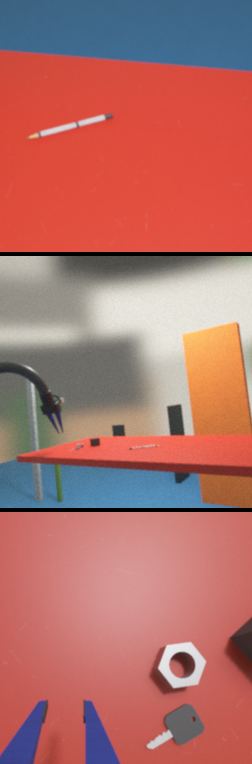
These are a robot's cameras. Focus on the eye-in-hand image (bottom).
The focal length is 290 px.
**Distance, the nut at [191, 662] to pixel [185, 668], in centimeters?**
~1.1 centimeters

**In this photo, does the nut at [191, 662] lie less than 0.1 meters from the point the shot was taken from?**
No

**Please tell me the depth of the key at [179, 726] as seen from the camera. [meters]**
~0.235 meters

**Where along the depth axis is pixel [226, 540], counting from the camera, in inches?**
~10.6 inches

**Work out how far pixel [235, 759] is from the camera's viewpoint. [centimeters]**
~24.3 centimeters

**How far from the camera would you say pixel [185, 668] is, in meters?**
~0.246 meters

